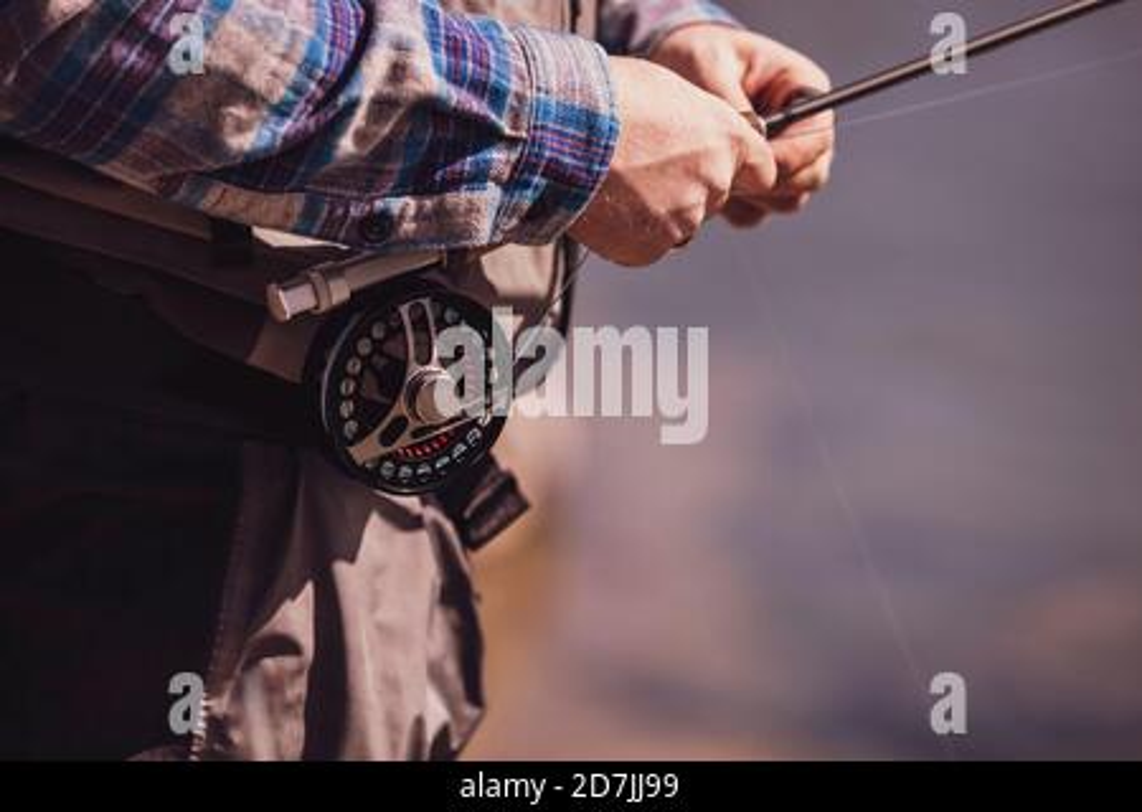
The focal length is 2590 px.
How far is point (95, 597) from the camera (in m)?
1.401
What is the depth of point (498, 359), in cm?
142.4
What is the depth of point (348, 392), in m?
1.376
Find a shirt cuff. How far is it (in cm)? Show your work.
Pixel: (559, 135)
Edges: (541, 242), (574, 36)
Size in the image = √((574 − 541)² + (242 − 36)²) = 209 px
Actual size ≈ 10.5 cm
Distance = focal length × actual size ÷ size in the image = 2590 × 10.5 ÷ 209 = 130.1 cm
